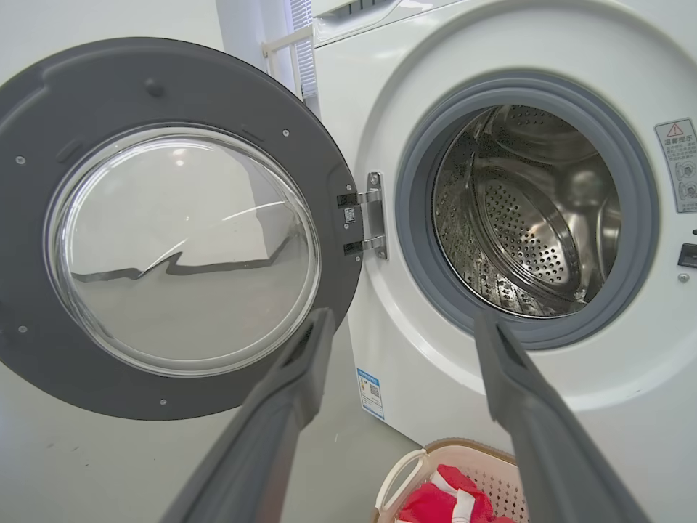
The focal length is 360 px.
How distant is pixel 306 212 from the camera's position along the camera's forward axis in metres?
0.52

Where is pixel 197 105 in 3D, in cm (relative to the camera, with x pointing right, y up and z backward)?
(-17.4, 18.0, -44.9)

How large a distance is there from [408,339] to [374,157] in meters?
0.31

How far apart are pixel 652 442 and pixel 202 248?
57.4 centimetres

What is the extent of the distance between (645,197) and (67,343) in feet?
2.11

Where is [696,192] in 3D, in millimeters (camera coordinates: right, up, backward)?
(312, 65, -285)

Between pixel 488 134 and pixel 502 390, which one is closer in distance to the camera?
pixel 502 390

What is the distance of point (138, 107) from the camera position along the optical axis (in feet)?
1.40

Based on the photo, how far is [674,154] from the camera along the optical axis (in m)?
0.29

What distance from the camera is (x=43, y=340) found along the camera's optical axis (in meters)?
0.43

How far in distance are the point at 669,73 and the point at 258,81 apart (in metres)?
0.43

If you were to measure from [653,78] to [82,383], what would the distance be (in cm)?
68.8

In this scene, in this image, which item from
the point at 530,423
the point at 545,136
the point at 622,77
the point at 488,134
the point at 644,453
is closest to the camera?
the point at 530,423

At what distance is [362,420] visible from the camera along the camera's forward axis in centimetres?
81.7

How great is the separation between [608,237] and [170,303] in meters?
0.76

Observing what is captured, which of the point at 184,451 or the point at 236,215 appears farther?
the point at 184,451

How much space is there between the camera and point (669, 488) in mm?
341

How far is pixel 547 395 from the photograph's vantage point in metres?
0.07

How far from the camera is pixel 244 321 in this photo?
512mm

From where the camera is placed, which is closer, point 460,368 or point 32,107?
point 32,107

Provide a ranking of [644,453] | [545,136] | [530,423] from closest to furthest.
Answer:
1. [530,423]
2. [644,453]
3. [545,136]

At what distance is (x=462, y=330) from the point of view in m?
0.54

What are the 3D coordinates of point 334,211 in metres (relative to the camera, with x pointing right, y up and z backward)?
(-0.022, 0.075, -0.554)
